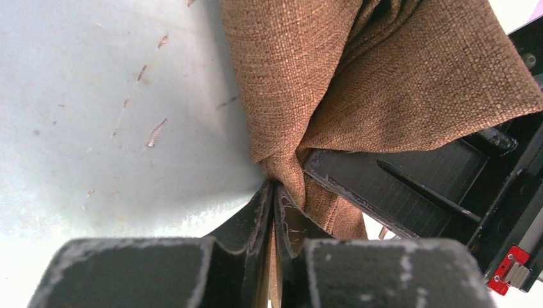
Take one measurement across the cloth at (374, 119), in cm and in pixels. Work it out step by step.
Real size: about 9.1 cm
Edges: (247, 119), (508, 119)
Size in the image = 508 - 247 = 261 px
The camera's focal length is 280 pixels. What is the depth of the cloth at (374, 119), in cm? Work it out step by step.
Depth = focal length * real size / size in the image = 280 * 9.1 / 261 = 9.8 cm
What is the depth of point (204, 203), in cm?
12.3
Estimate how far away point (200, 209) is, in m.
0.123
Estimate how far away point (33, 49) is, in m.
0.062
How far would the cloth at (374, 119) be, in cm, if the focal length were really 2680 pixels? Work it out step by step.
Depth = focal length * real size / size in the image = 2680 * 9.1 / 261 = 93.4 cm
